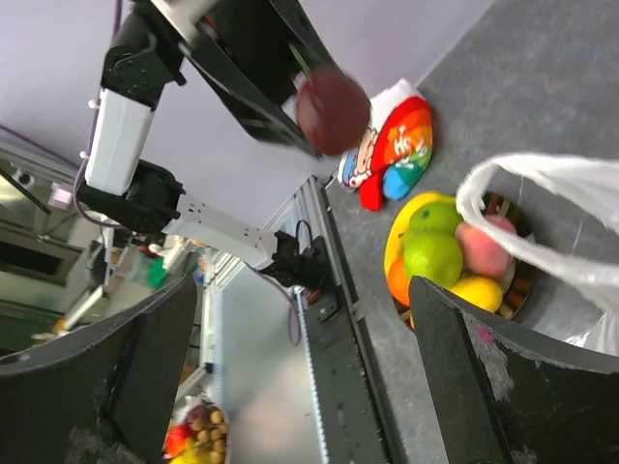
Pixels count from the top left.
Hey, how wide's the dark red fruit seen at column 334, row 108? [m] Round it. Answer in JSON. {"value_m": 0.06}
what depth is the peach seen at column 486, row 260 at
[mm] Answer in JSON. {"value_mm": 443}
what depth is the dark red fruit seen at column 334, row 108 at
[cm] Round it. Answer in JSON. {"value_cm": 26}
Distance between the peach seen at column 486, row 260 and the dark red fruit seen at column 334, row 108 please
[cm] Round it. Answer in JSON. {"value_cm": 29}
